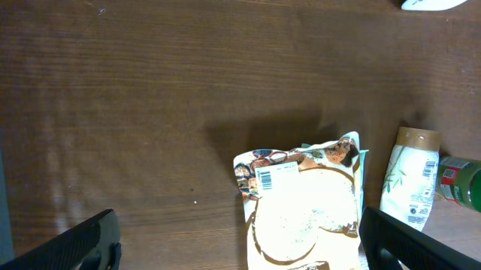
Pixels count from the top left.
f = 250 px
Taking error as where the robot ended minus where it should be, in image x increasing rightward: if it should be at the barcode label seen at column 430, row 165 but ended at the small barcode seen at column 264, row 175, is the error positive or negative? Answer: negative
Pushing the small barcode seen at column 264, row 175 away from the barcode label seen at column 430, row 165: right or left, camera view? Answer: left
